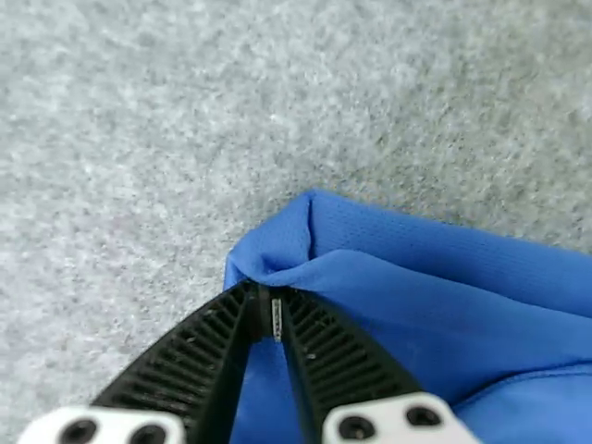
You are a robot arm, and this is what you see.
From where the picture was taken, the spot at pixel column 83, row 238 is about 115 millimeters away.
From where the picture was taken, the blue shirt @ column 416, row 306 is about 115 millimeters away.
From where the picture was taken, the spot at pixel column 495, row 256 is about 113 millimeters away.
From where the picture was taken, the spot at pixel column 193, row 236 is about 116 millimeters away.
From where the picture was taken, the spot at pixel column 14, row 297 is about 119 millimeters away.
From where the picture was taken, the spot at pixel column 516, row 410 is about 125 millimeters away.
